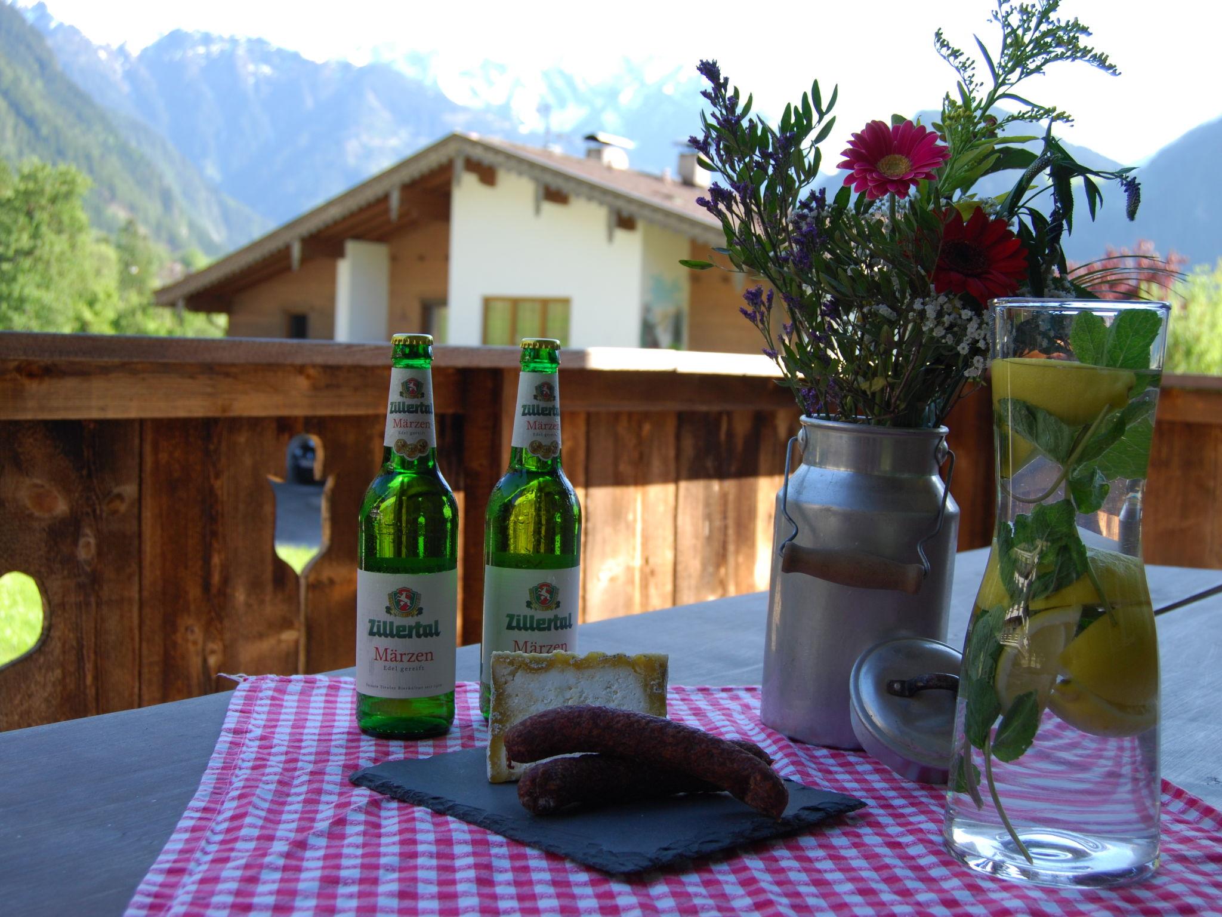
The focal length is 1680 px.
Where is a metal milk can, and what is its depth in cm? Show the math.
Position in the image: (853, 566)
Opposite edges: (799, 740), (897, 429)
Apparent span = √((897 − 799)² + (740 − 429)²) = 326 px
True span ≈ 21.1 cm
Distance = focal length × true span ÷ apparent span = 1680 × 21.1 ÷ 326 = 108.7 cm
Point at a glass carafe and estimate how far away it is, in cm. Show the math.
Position in the image: (1065, 608)
Opposite edges: (1051, 882), (1080, 304)
Apparent span = √((1080 − 1051)² + (882 − 304)²) = 579 px
True span ≈ 31.0 cm
Distance = focal length × true span ÷ apparent span = 1680 × 31.0 ÷ 579 = 89.9 cm
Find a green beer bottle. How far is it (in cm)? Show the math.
Position in the image: (409, 565)
Opposite edges: (404, 737), (412, 334)
Apparent span = √((412 − 404)² + (737 − 334)²) = 403 px
True span ≈ 26.2 cm
Distance = focal length × true span ÷ apparent span = 1680 × 26.2 ÷ 403 = 109.2 cm
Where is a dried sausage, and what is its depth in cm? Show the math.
Position in the image: (649, 750)
Opposite edges: (517, 723), (783, 784)
Apparent span = √((783 − 517)² + (784 − 723)²) = 273 px
True span ≈ 15.2 cm
Distance = focal length × true span ÷ apparent span = 1680 × 15.2 ÷ 273 = 93.5 cm
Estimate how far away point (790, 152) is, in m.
1.069
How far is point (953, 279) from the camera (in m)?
1.017
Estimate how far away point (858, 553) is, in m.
1.075
